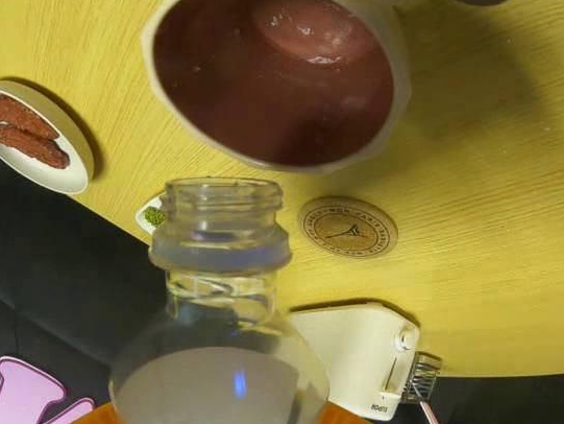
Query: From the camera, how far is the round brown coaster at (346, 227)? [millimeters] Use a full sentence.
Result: The camera is separated from the round brown coaster at (346, 227) by 337 mm.
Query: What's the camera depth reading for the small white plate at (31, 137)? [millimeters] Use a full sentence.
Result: The camera is separated from the small white plate at (31, 137) by 319 mm.
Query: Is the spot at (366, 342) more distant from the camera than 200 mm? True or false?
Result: True.
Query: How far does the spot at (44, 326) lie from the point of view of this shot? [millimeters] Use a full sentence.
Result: In camera coordinates, the spot at (44, 326) has a depth of 474 mm.
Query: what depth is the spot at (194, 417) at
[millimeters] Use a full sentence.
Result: From the lens, the spot at (194, 417) is about 67 mm away.
